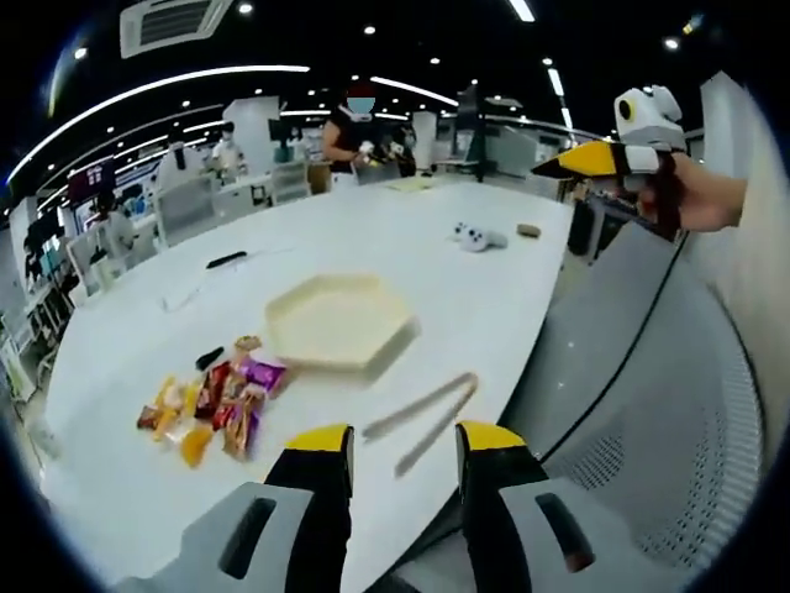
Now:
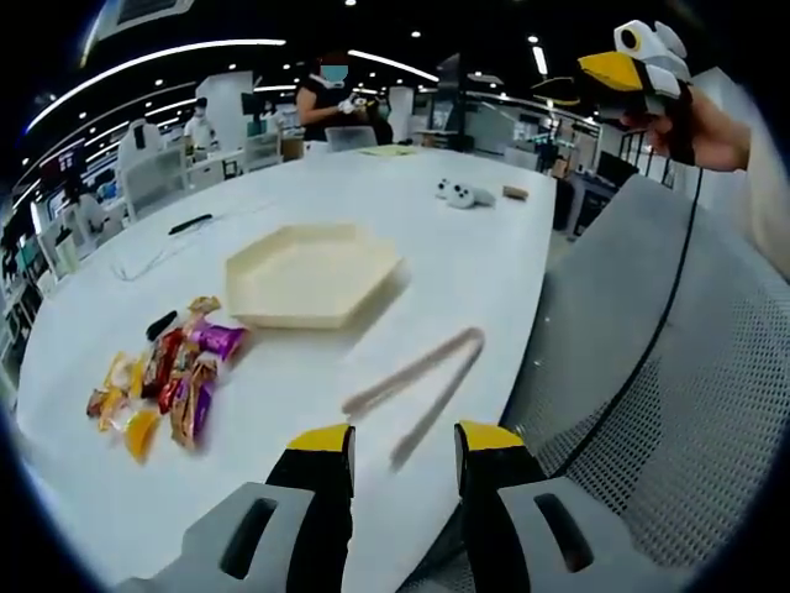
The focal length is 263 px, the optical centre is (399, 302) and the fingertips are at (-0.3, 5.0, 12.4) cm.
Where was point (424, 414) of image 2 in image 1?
[424, 437]
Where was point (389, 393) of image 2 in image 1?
[398, 422]
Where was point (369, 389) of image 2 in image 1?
[384, 418]
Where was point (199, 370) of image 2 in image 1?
[250, 399]
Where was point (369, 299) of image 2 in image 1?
[386, 347]
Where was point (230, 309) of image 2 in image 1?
[272, 350]
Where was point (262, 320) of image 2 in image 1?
[298, 361]
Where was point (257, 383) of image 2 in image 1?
[295, 411]
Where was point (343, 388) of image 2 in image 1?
[363, 418]
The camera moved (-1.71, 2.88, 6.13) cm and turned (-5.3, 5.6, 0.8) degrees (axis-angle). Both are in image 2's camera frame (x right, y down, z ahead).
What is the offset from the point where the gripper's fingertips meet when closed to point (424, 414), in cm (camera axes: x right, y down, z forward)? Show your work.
Match in image 1: (424, 437)
Lens distortion: small
With the camera's turn undone = (424, 437) rotated by (5.3, -5.6, -0.8) degrees = (399, 407)
Shift in x = 399 - 424 = -25 px
Pixels from centre = 399 - 399 = 0 px
Depth = (focal length * move right - pixels from centre * move ahead) / shift = (263 * (-1.71) - 0 * 6.13) / (-25) = (-449.73 - 0) / (-25) = -449.73 / (-25) = 18.0 cm
Right of the camera: about 1.8 cm
Down from the camera: about 8.2 cm
From the fingertips = (right, down, depth) - fingertips = (1.8, 8.2, 18.0) - (-0.3, 5.0, 12.4) = (2.1, 3.2, 5.6) cm
Would closing now pinch that exact spot? no
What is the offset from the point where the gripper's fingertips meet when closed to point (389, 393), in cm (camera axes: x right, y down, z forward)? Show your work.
Match in image 1: (398, 422)
Lens distortion: small
With the camera's turn undone = (398, 422) rotated by (5.3, -5.6, -0.8) degrees = (374, 394)
Shift in x = 374 - 389 = -15 px
Pixels from centre = 374 - 399 = -25 px
Depth = (focal length * move right - pixels from centre * move ahead) / shift = (263 * (-1.71) - (-25) * 6.13) / (-15) = (-449.73 - (-153.25)) / (-15) = -296.48 / (-15) = 19.8 cm
Right of the camera: about -0.8 cm
Down from the camera: about 7.1 cm
From the fingertips = (right, down, depth) - fingertips = (-0.8, 7.1, 19.8) - (-0.3, 5.0, 12.4) = (-0.5, 2.1, 7.4) cm
Would closing now pinch that exact spot? no
